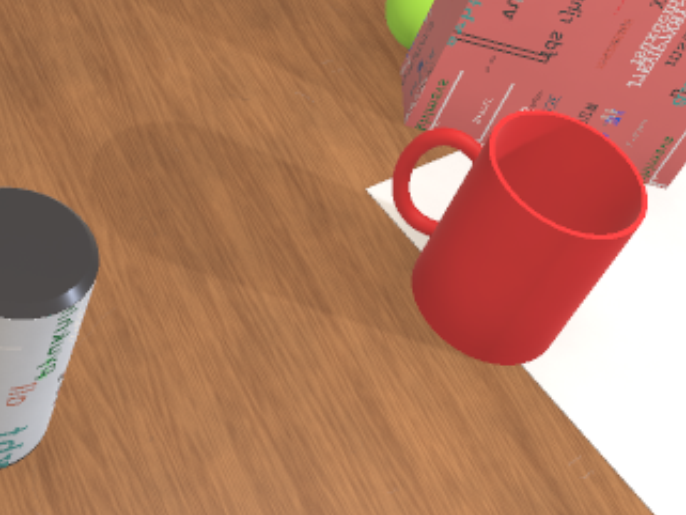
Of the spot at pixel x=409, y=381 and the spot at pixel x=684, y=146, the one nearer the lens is the spot at pixel x=409, y=381.
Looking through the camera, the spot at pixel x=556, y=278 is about 67 centimeters away.
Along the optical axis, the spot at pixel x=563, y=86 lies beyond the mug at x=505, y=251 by 14 centimeters.
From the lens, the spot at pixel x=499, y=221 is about 66 centimeters away.
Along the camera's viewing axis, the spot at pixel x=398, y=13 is 85 centimeters out.
